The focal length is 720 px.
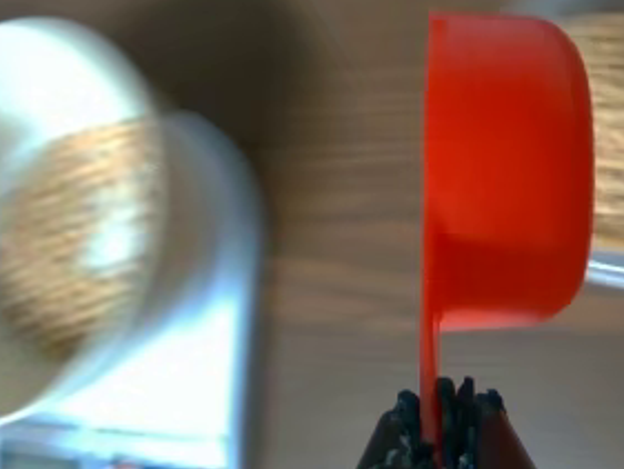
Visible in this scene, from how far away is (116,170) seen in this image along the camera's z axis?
36.8 centimetres

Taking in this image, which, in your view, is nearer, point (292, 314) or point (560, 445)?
point (560, 445)

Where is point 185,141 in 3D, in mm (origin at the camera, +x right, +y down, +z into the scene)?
(-57, -44, 345)

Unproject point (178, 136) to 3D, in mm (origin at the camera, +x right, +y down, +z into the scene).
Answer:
(-59, -45, 337)

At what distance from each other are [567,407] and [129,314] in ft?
0.594

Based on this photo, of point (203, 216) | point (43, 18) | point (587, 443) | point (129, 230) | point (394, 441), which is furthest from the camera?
point (43, 18)

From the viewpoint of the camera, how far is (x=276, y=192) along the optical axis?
0.375 m

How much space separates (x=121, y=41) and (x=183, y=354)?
0.635 ft

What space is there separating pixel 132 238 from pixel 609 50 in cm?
23.3

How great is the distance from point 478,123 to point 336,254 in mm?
253

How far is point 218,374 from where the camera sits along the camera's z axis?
35.2cm

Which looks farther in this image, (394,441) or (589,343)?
(589,343)

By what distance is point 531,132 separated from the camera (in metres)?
0.104

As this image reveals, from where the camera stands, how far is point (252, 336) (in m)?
0.368

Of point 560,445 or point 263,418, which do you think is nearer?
point 560,445

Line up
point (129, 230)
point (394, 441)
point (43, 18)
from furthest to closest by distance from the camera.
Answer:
point (43, 18) > point (129, 230) > point (394, 441)

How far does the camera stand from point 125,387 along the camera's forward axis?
37.5 cm

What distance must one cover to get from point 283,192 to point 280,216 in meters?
0.013

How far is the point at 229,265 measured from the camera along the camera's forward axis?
1.150ft

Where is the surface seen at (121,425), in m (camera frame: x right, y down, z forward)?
(-0.092, 0.093, 0.376)

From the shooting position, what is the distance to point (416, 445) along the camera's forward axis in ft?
0.286

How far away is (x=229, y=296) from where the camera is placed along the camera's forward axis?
0.352m

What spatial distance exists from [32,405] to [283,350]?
0.115m
